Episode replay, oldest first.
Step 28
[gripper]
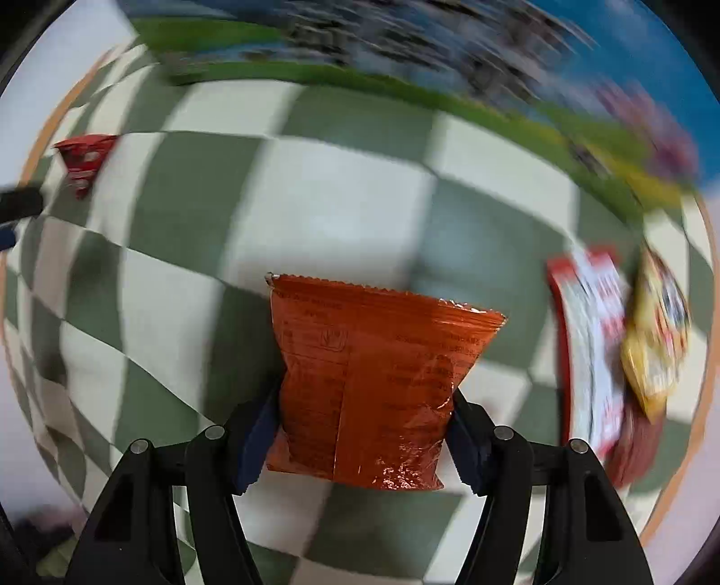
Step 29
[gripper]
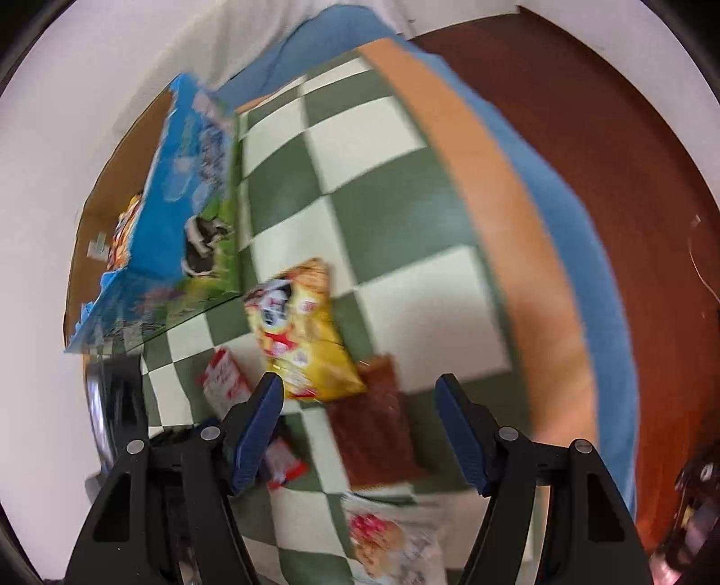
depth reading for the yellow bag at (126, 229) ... 28.8cm
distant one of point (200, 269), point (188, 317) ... Point (188, 317)
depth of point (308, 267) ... 19.1cm
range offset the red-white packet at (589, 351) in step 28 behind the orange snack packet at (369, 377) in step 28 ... 2.8cm
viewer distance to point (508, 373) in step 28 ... 11.6cm
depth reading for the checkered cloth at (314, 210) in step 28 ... 12.0cm
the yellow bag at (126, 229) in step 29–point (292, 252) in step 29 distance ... 30.5cm
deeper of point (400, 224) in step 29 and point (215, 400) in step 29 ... Point (215, 400) in step 29
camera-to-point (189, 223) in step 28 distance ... 12.5cm
